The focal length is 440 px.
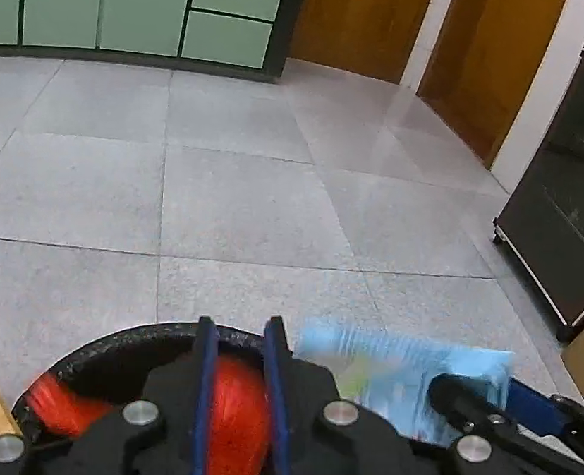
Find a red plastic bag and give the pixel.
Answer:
(238, 419)

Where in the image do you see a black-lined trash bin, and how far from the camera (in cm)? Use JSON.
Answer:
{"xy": [96, 361], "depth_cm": 37.0}

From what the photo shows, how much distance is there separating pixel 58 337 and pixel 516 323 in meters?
1.13

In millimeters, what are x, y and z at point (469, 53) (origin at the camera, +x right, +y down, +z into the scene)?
(1077, -1063, 2257)

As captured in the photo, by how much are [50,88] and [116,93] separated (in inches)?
10.22

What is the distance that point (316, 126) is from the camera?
1.66 meters

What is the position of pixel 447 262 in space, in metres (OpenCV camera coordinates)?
(0.456, 0.075, 1.213)

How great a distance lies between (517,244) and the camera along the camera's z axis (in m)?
1.26

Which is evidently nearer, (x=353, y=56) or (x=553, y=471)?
(x=553, y=471)

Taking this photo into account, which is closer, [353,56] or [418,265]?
[418,265]

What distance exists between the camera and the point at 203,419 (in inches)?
3.05

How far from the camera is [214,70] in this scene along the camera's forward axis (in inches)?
70.49

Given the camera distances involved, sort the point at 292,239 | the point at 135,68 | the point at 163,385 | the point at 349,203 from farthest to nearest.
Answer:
the point at 135,68, the point at 349,203, the point at 292,239, the point at 163,385

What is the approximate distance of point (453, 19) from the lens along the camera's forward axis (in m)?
2.20

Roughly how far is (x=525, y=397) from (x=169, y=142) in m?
1.25

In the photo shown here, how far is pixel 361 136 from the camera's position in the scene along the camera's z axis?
5.626 ft

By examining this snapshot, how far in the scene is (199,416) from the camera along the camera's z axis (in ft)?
0.26

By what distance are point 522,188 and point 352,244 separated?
617 mm

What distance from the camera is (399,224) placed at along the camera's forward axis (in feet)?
4.24
